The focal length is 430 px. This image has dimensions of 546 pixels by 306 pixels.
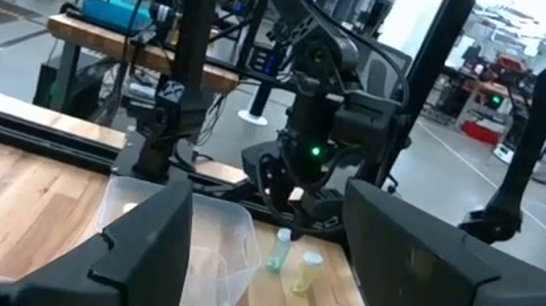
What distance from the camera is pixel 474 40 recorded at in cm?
523.7

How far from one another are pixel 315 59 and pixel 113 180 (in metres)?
0.305

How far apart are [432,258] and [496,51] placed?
592.2 cm

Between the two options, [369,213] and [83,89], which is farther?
[83,89]

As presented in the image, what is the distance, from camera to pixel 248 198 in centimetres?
75.5

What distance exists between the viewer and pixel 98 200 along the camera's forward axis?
0.626 meters

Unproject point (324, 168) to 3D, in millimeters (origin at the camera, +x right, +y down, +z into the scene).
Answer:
(65, 20, 563)

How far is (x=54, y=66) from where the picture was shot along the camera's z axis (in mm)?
1915

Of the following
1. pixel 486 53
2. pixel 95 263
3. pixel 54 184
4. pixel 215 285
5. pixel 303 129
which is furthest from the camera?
pixel 486 53

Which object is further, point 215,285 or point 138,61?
point 138,61

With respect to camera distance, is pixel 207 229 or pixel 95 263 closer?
pixel 95 263

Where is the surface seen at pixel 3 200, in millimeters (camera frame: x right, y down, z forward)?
(-363, 64, 545)

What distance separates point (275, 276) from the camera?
62.9 cm

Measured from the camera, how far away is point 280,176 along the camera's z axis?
583 millimetres

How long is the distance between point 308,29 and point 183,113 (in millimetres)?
236

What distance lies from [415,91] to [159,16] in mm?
1039

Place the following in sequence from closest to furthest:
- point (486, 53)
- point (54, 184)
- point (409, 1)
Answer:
1. point (54, 184)
2. point (409, 1)
3. point (486, 53)

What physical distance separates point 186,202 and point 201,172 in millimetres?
683

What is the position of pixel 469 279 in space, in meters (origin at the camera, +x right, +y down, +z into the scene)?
(0.028, 0.018, 0.064)

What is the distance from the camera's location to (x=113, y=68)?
7.957 feet

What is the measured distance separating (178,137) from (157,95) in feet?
0.249

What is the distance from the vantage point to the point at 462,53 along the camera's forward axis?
5.324 metres

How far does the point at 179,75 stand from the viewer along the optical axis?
2.131 ft
